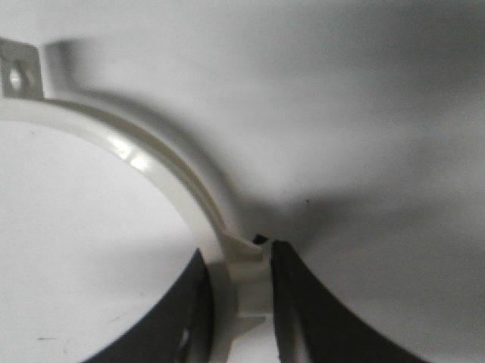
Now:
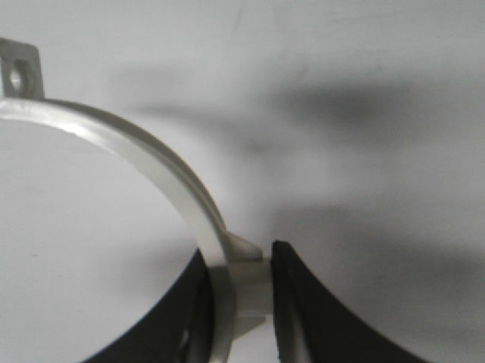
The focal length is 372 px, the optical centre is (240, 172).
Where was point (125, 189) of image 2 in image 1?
out of view
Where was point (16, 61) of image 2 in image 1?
moved
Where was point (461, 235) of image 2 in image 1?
out of view
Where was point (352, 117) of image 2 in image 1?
out of view
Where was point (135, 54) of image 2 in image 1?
out of view
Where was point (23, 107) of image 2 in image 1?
moved
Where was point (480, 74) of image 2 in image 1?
out of view
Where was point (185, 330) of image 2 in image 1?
on the gripper
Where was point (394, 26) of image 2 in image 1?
out of view
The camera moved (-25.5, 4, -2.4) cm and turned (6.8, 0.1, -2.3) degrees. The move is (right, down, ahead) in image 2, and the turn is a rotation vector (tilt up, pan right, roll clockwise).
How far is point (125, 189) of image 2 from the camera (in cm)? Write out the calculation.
Same point in image 1: out of view, so can't triangulate
Estimated depth ≈ 17.3 cm
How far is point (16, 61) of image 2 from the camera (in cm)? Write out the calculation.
Same point in image 1: it moved, so can't triangulate
Estimated depth ≈ 10.6 cm
